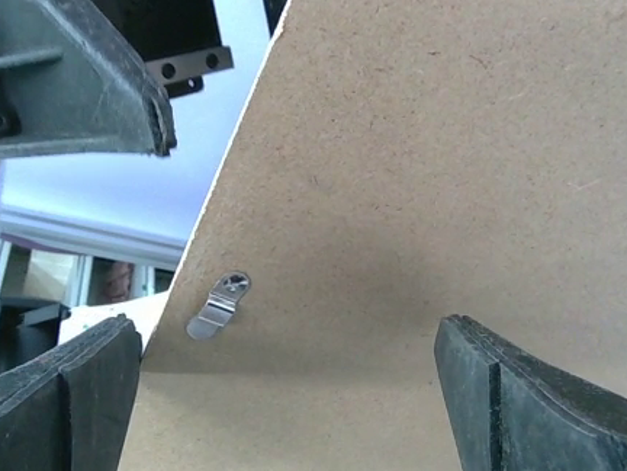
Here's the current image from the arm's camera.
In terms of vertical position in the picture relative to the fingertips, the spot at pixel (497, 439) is further down.
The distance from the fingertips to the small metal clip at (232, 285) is 0.020 m.
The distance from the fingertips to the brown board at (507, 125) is 0.072 m.
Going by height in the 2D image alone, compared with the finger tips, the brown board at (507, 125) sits higher.
